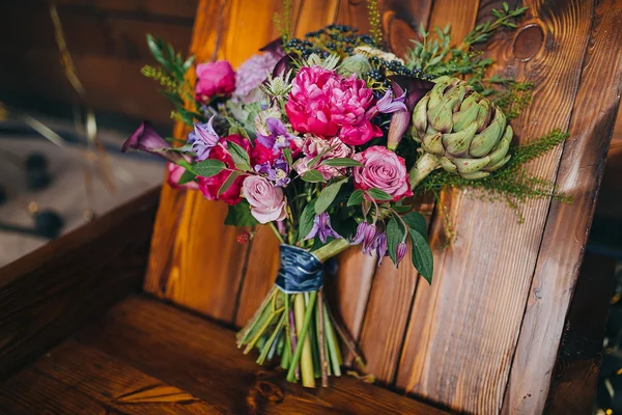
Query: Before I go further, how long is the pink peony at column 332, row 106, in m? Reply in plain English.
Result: About 0.090 meters.
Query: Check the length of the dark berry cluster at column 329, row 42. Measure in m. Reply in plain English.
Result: It comes to about 0.098 meters.
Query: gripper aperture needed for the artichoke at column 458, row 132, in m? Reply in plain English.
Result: 0.099 meters, roughly.
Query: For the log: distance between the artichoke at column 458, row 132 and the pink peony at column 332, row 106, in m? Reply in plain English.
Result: About 0.120 meters.
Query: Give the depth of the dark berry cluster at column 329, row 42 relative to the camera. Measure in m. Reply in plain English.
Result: It's roughly 0.779 meters from the lens.
